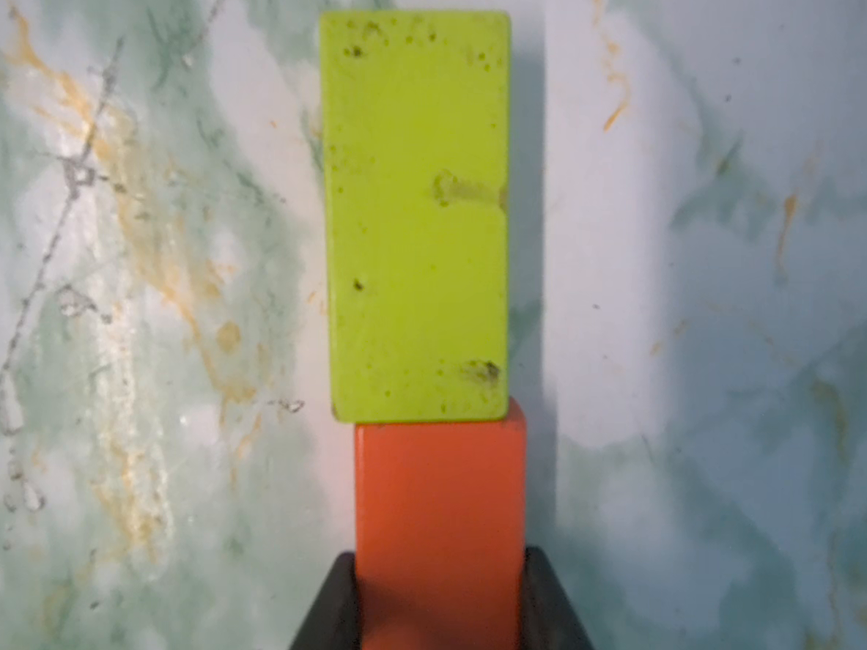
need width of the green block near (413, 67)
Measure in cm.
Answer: ~2.8 centimetres
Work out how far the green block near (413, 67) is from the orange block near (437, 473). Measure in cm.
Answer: ~6.0 centimetres
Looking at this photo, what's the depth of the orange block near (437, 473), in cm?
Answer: ~8.1 centimetres
